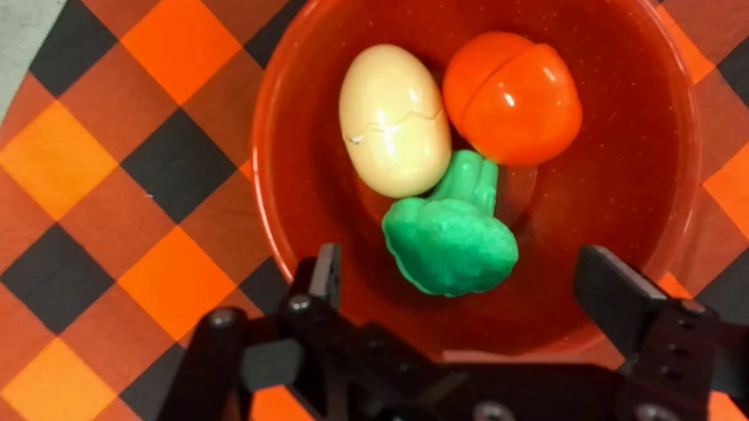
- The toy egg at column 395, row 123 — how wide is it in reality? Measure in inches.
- 1.7 inches
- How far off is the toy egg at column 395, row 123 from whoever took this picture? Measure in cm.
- 16.7 centimetres
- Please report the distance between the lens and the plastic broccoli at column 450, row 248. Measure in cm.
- 16.6 centimetres
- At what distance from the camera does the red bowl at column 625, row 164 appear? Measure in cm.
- 17.4 centimetres
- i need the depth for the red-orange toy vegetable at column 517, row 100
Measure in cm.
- 15.7 centimetres
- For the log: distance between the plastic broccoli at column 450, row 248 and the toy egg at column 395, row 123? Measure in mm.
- 53 millimetres
